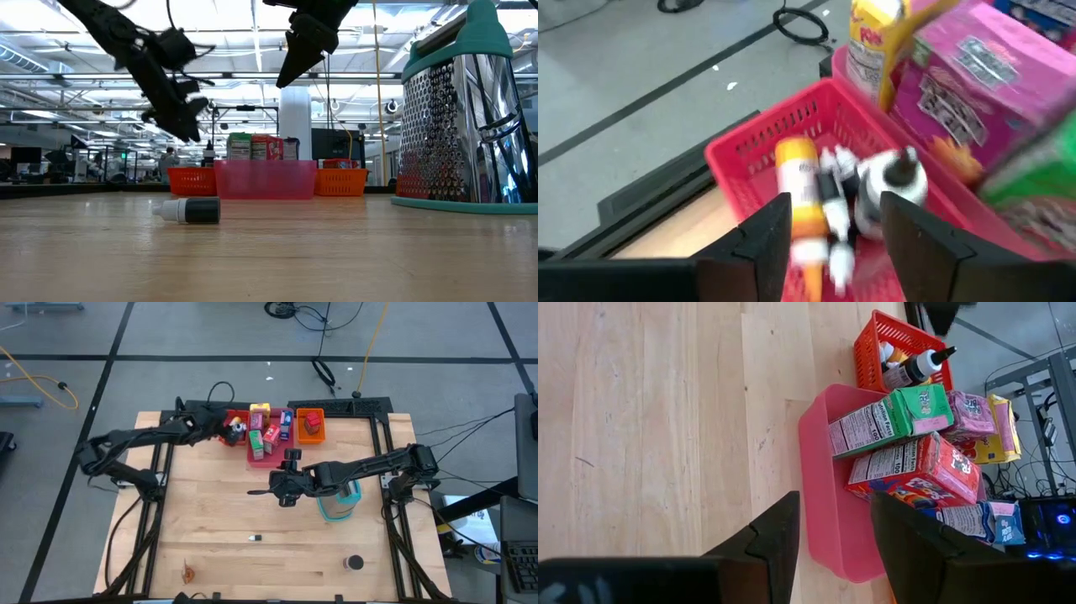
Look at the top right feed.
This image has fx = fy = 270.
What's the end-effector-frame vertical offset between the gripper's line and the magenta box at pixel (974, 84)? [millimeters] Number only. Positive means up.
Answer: +43
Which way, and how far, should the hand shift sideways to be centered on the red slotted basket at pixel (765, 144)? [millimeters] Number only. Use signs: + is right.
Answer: -45
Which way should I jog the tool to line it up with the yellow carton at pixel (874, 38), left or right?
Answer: right
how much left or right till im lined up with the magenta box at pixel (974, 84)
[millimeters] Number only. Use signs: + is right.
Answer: +65
